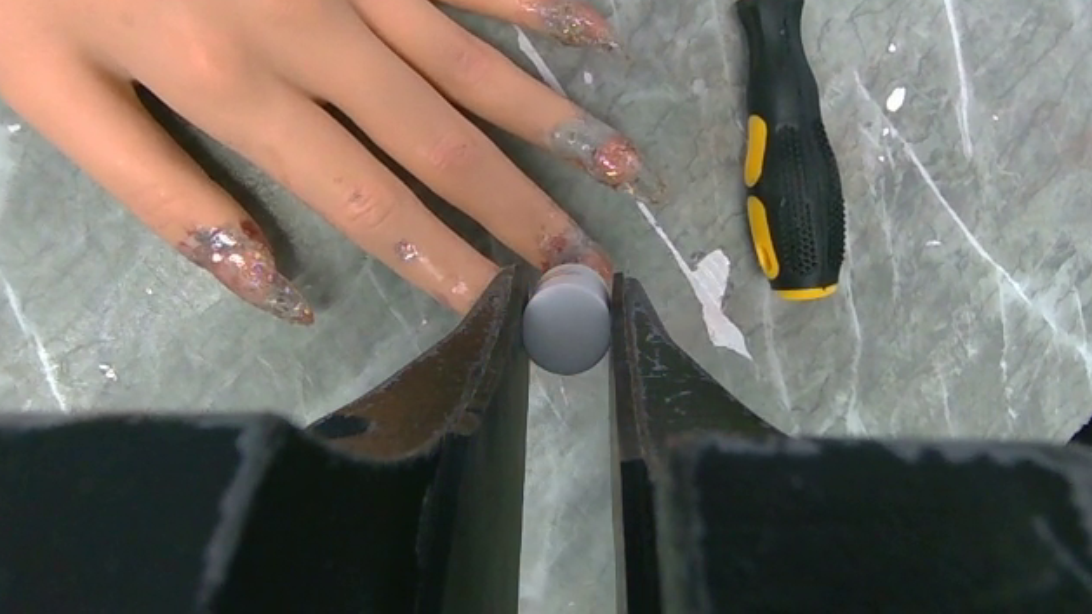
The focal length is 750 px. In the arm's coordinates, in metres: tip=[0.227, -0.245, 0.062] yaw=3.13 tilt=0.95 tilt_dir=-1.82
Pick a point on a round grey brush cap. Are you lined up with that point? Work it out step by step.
Round grey brush cap: pixel (565, 317)
Spot straight below the gripper: (577, 289)
Offset right in the picture ≈ -0.008 m
Offset up in the picture ≈ -0.003 m
Picture right, in the arm's axes = (cos(yaw), sin(yaw)) = (cos(3.13), sin(3.13)) = (-1.000, 0.012)
Picture up, in the arm's axes = (-sin(yaw), cos(yaw)) = (-0.012, -1.000)
Move = offset right × picture right + offset up × picture up = -0.008 × (-1.000, 0.012) + (-0.003) × (-0.012, -1.000) = (0.008, 0.003) m
New position = tip + move = (0.227, -0.245) + (0.008, 0.003) = (0.235, -0.242) m
Length of the move = √(0.008² + 0.003²) = 0.009 m
Lined up (within 0.02 m)? 0.009 < 0.02, so yes
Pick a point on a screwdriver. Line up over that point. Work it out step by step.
Screwdriver: pixel (792, 174)
Spot straight below the gripper: (577, 289)
Offset right in the picture ≈ 0.064 m
Offset up in the picture ≈ 0.025 m
Picture right, in the arm's axes = (cos(yaw), sin(yaw)) = (cos(3.13), sin(3.13)) = (-1.000, 0.012)
Picture up, in the arm's axes = (-sin(yaw), cos(yaw)) = (-0.012, -1.000)
Move = offset right × picture right + offset up × picture up = 0.064 × (-1.000, 0.012) + 0.025 × (-0.012, -1.000) = (-0.064, -0.024) m
New position = tip + move = (0.227, -0.245) + (-0.064, -0.024) = (0.163, -0.269) m
Length of the move = √((-0.064)² + (-0.024)²) = 0.068 m
Lined up before moving (within 0.02 m)? 0.068 ≥ 0.02, so no
